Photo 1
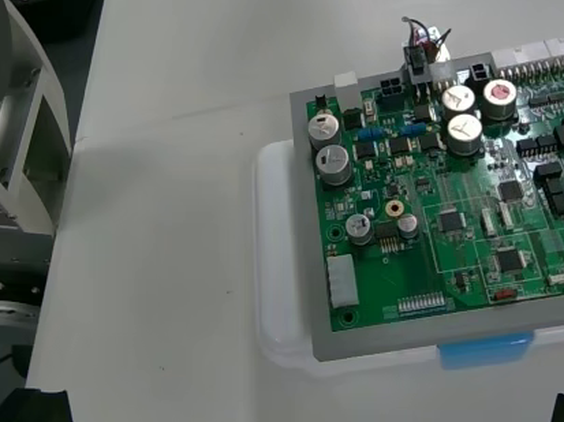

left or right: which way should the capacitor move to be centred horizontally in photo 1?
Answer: Left
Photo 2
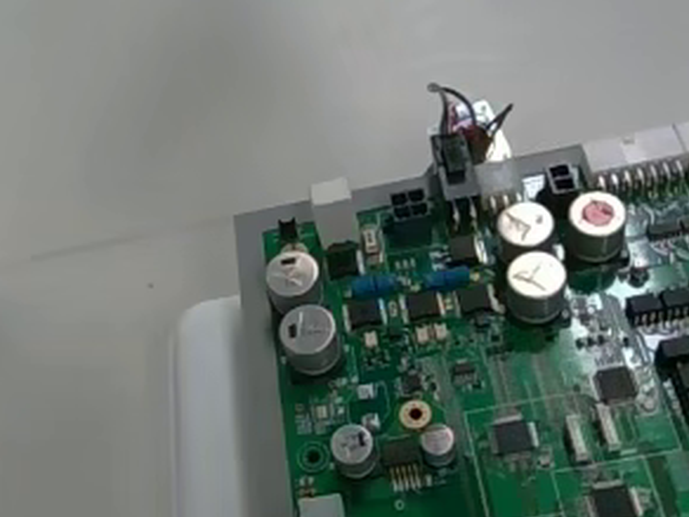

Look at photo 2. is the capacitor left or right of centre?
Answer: Right
